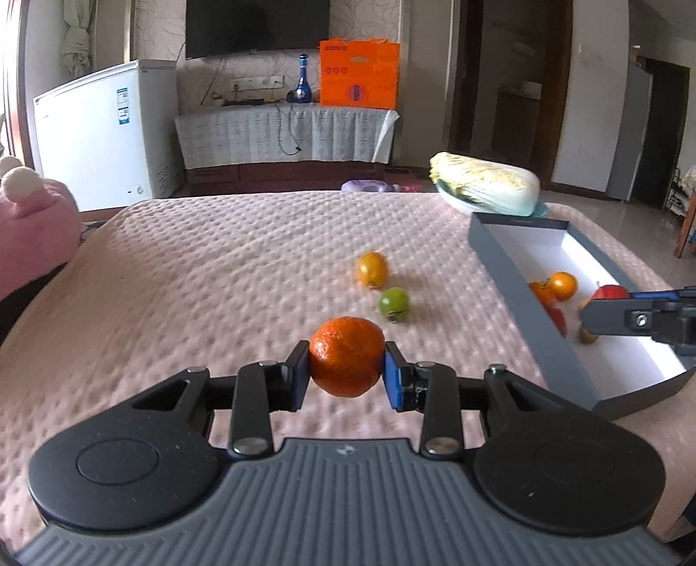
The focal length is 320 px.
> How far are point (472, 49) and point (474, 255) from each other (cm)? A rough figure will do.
343 cm
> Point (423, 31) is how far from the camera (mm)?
1639 mm
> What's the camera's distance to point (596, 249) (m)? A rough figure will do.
0.34 m
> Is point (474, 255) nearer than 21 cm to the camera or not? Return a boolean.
false
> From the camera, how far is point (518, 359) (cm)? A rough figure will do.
24 cm
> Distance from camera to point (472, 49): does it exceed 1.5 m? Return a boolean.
true
